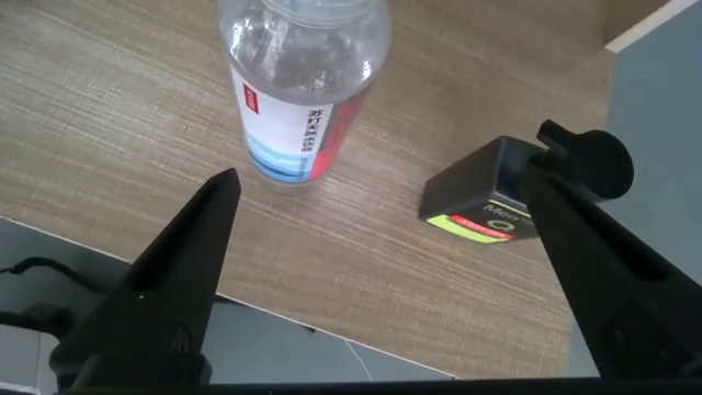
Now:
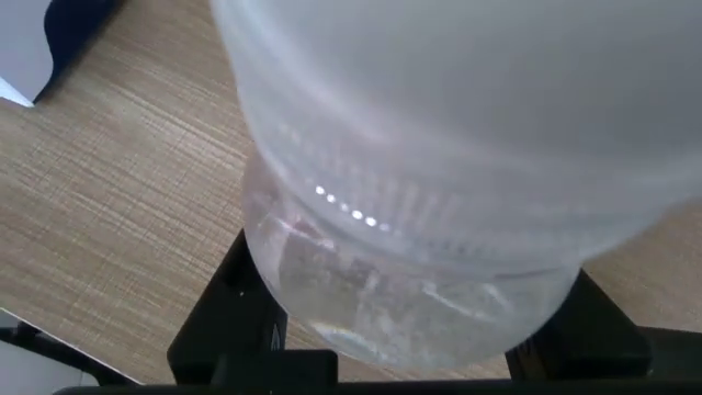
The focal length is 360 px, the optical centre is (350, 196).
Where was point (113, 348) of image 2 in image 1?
[73, 227]
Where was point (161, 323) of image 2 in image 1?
[112, 205]
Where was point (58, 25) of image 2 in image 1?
out of view
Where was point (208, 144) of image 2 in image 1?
[135, 60]
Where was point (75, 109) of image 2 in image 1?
out of view
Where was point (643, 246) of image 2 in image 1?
[498, 127]
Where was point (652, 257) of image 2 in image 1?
[505, 134]
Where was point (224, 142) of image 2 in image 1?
[149, 57]
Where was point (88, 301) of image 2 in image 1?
[44, 193]
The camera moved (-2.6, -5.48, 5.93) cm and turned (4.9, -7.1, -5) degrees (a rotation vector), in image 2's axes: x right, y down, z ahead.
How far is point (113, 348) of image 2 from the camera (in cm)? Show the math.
Match in image 1: (73, 227)
Lens distortion: small
With the camera's turn undone = (73, 227) rotated by (-4.9, 7.1, 5) degrees = (134, 234)
Disparity in y = 234 - 348 = -114 px
Pixels from centre = 234 - 196 = 38 px
Depth = (focal length × move down - pixels from centre × move ahead) / disparity = (360 × (-5.48) - 38 × 5.93) / (-114) = (-1972.8 - 225.34) / (-114) = -2198.14 / (-114) = 19.3 cm
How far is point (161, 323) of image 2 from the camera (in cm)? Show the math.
Match in image 1: (112, 205)
Lens distortion: small
With the camera's turn undone = (112, 205) rotated by (-4.9, 7.1, 5) degrees = (170, 217)
Disparity in y = 217 - 323 = -106 px
Pixels from centre = 217 - 196 = 21 px
Depth = (focal length × move down - pixels from centre × move ahead) / disparity = (360 × (-5.48) - 21 × 5.93) / (-106) = (-1972.8 - 124.53) / (-106) = -2097.33 / (-106) = 19.8 cm
